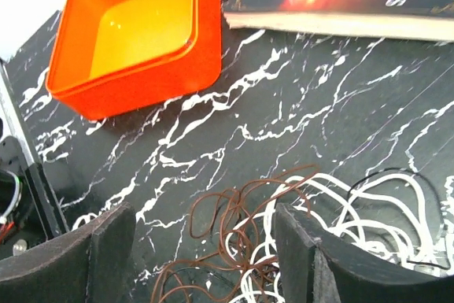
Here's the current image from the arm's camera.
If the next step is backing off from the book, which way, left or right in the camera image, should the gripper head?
left
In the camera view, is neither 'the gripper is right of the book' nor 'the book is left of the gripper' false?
no
